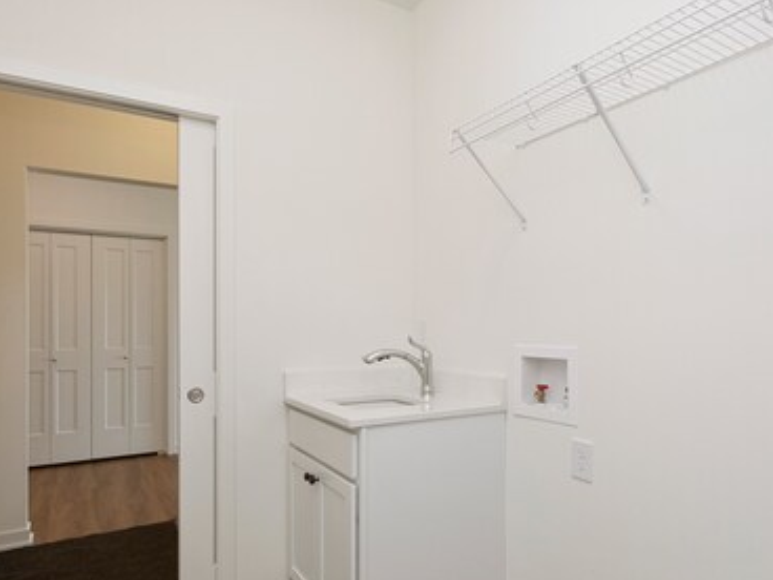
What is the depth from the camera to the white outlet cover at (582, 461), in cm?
168.6
